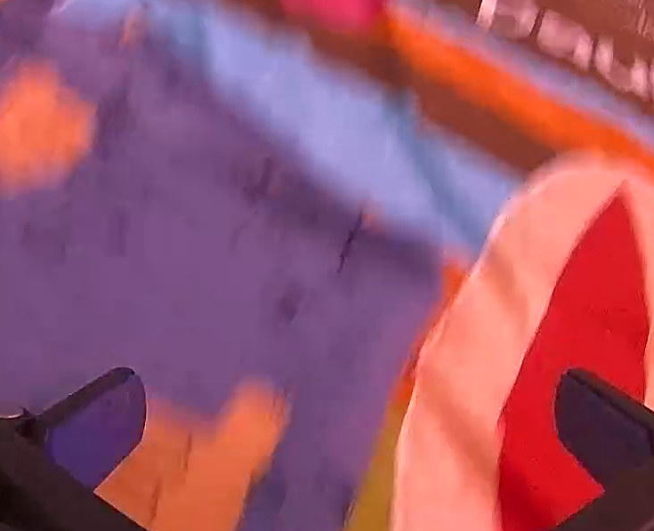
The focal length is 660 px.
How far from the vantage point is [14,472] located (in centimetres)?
7.3

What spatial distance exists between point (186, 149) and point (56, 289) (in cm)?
9.2

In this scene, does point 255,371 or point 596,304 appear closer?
point 255,371

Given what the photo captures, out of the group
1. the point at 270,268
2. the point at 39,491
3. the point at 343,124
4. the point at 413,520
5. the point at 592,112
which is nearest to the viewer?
the point at 39,491

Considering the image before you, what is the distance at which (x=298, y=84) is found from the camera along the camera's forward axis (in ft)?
1.137

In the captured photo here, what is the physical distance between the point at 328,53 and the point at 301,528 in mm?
284

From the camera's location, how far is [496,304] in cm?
27.2

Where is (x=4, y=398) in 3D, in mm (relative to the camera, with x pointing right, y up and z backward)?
(-91, -39, -170)

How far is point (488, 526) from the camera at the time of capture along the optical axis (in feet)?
0.640

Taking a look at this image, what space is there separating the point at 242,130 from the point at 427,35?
0.201 meters

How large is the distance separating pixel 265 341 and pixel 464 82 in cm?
25.2

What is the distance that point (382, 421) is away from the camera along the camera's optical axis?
0.213 meters

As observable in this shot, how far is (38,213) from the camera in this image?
0.739 ft

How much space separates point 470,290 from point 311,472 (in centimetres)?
11.8

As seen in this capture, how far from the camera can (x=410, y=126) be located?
0.344 m

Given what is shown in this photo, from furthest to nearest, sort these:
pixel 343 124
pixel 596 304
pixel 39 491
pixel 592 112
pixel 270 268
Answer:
pixel 592 112, pixel 343 124, pixel 596 304, pixel 270 268, pixel 39 491

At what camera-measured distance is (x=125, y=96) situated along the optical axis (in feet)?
0.936

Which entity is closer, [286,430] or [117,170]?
[286,430]

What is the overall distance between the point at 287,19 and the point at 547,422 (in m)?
0.287

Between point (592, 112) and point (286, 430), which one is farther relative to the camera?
point (592, 112)

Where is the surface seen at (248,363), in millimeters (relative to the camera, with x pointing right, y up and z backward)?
(-25, -31, -209)

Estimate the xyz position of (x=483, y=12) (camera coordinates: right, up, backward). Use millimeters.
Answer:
(124, 199, -491)

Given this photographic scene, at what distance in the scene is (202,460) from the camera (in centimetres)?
18.0
